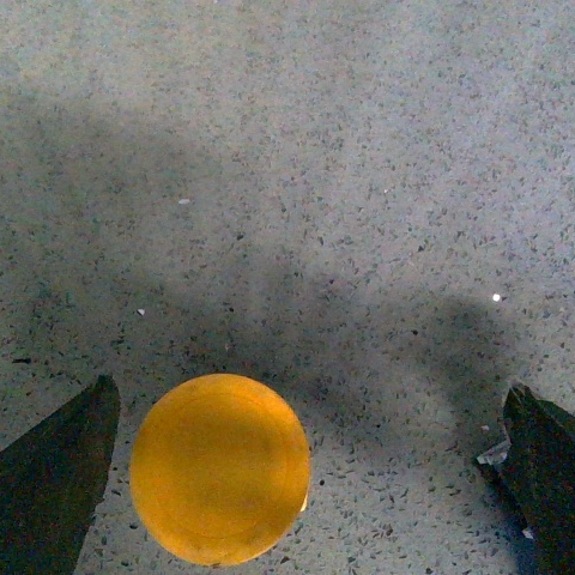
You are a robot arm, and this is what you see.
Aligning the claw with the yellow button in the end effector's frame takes 18 mm to the left and 7 mm down.
